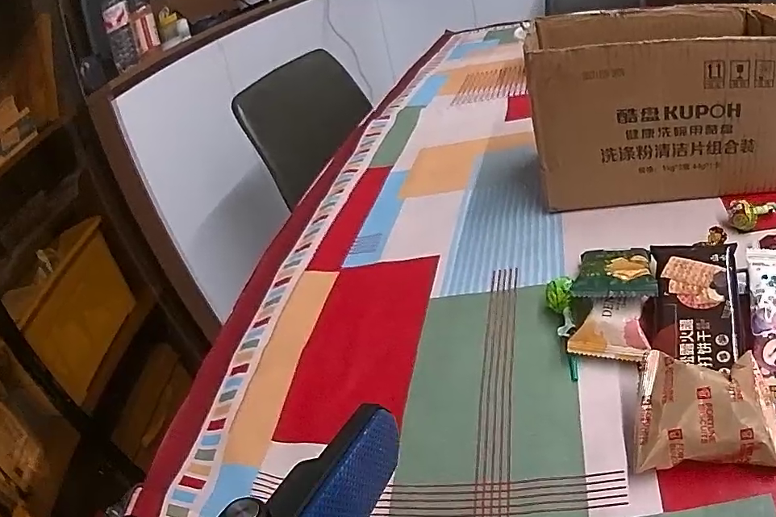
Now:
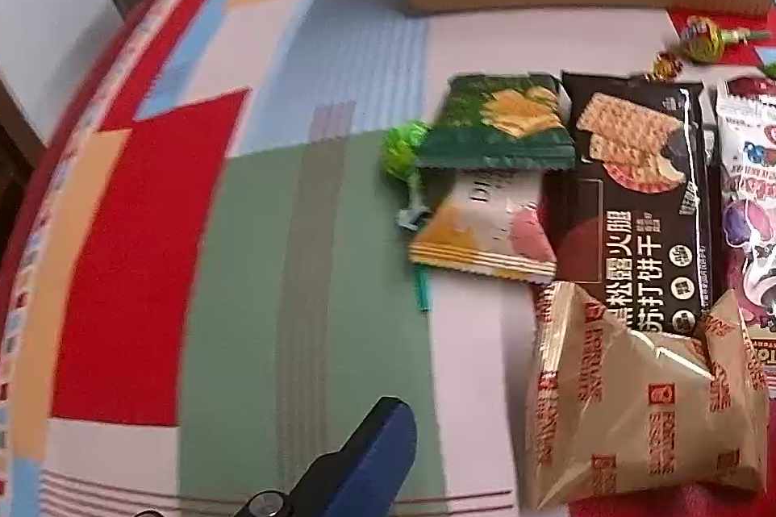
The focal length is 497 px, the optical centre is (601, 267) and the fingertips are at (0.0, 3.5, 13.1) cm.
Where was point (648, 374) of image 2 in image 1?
[697, 384]
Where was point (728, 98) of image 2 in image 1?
[755, 250]
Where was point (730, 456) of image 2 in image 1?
[747, 432]
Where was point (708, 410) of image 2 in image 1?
[730, 400]
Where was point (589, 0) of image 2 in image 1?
[666, 196]
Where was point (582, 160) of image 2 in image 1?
[664, 294]
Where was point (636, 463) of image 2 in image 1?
[693, 436]
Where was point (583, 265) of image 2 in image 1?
[666, 348]
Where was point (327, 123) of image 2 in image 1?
[501, 281]
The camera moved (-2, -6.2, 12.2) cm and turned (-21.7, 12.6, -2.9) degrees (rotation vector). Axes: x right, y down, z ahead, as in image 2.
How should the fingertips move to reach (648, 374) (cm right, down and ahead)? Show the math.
Same point in image 1: (697, 384)
Lens distortion: small
Corrected for the turn = (697, 384) rotated by (21.7, -12.6, 2.9) degrees = (584, 194)
Parallax in y = 194 - 374 = -180 px
Pixels from centre = 194 - 267 = -73 px
Depth = (focal length * move down - pixels from centre * move ahead) / parallax = (497 * (-6.2) - (-73) * 12.2) / (-180) = (-3081.4 - (-890.6)) / (-180) = -2190.8 / (-180) = 12.2 cm
Right of the camera = (x - centre x) * depth / focal length = (648 - 601) * 12.2 / 497 = 1.2 cm
Down from the camera = (y - centre y) * depth / focal length = (374 - 267) * 12.2 / 497 = 2.6 cm
Offset = (right, down, depth) - fingertips = (1.2, 2.6, 12.2) - (0.0, 3.5, 13.1) = (1.2, -0.9, -0.9) cm
Would the fingertips close on that exact spot? yes
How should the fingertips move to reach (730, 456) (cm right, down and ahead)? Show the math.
Same point in image 1: (747, 432)
Lens distortion: large, but it has little effect on this depth
Corrected for the turn = (747, 432) rotated by (21.7, -12.6, 2.9) degrees = (625, 239)
Parallax in y = 239 - 456 = -217 px
Pixels from centre = 239 - 267 = -28 px
Depth = (focal length * move down - pixels from centre * move ahead) / parallax = (497 * (-6.2) - (-28) * 12.2) / (-217) = (-3081.4 - (-341.6)) / (-217) = -2739.8 / (-217) = 12.6 cm
Right of the camera: about 3.5 cm
Down from the camera: about 5.2 cm
Offset = (right, down, depth) - fingertips = (3.5, 5.2, 12.6) - (0.0, 3.5, 13.1) = (3.5, 1.7, -0.5) cm
Would the fingertips close on that exact spot? maybe
